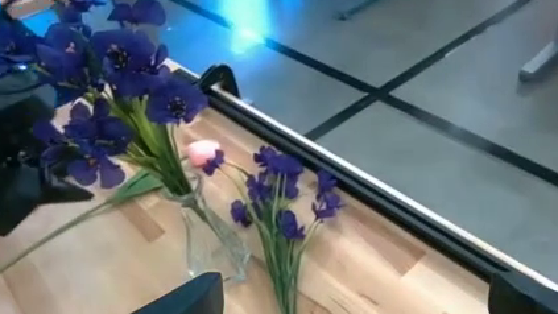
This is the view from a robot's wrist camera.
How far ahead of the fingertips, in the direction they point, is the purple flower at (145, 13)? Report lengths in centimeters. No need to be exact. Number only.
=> 20
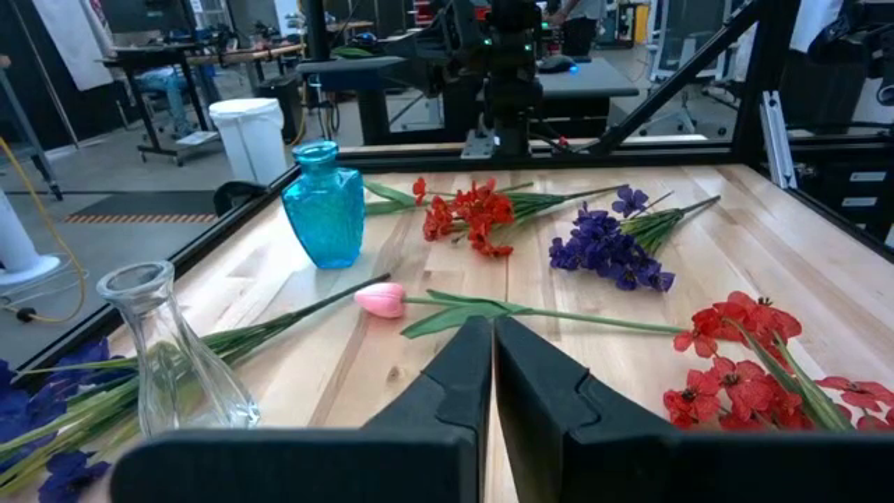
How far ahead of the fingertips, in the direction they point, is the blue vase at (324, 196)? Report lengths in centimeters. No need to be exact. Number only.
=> 34
